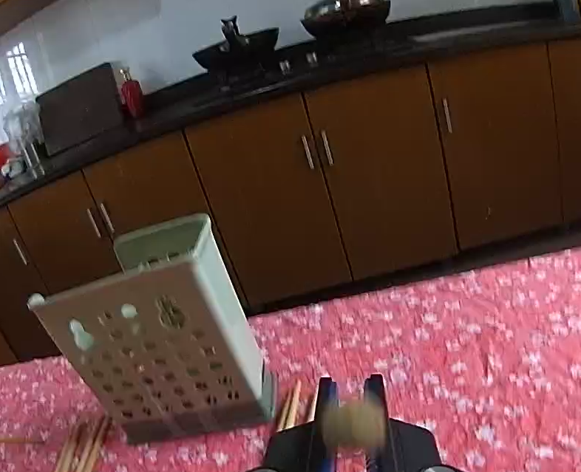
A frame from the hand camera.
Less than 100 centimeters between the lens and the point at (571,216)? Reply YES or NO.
NO.
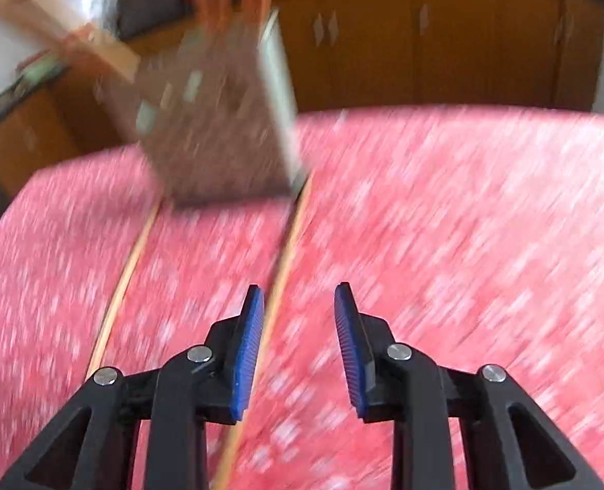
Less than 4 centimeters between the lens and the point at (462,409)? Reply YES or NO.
NO.
